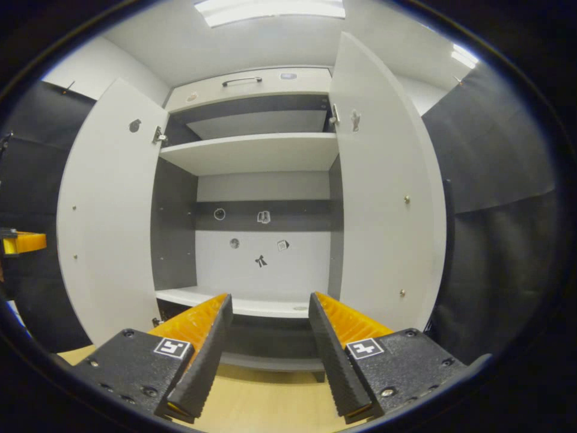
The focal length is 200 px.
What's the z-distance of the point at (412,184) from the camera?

0.132 metres.

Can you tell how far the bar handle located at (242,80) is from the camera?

0.425 metres.

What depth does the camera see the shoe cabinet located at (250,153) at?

0.484 metres.

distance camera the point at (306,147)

0.448 metres.

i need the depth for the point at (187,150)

0.427 metres.

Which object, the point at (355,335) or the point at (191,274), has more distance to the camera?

The point at (191,274).

